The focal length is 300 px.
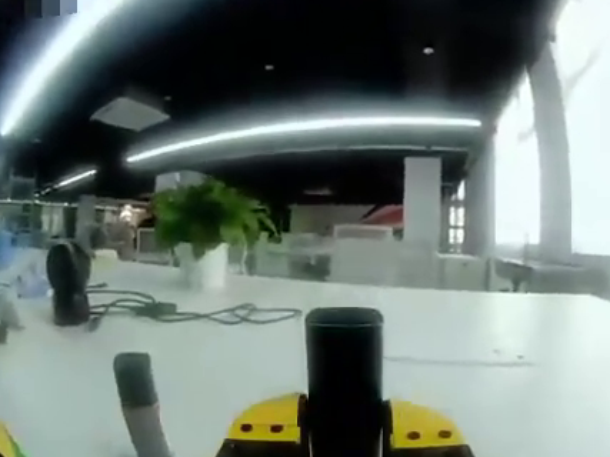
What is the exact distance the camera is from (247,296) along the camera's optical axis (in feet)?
2.411

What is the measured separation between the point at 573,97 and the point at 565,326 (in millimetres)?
1672

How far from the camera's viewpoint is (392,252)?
4.689ft

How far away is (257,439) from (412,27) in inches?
111.06

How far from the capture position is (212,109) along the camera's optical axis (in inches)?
145.99

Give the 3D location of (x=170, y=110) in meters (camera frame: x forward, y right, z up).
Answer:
(3.584, -1.849, 1.587)

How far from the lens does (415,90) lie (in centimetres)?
303.6

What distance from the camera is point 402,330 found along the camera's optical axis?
1.516 feet

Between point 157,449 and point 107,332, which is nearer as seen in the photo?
point 157,449

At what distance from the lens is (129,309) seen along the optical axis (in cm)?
53.2

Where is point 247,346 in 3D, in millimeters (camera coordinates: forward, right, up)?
(393, -83, -160)

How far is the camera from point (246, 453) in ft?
0.216

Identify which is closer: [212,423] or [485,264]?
[212,423]

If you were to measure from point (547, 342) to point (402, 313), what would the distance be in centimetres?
29.8

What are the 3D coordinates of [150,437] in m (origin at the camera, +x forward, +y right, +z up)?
(0.135, -0.102, -0.121)

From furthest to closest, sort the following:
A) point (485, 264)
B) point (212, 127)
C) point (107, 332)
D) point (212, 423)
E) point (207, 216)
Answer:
point (212, 127), point (485, 264), point (207, 216), point (107, 332), point (212, 423)

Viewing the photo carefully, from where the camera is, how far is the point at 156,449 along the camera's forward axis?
13.5 cm

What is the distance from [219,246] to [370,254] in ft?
2.827

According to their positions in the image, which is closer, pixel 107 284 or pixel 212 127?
pixel 107 284

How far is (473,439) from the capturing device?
0.534ft

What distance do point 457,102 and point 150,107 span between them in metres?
3.746

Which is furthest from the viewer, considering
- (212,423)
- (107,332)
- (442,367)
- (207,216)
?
(207,216)

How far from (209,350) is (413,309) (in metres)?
0.444
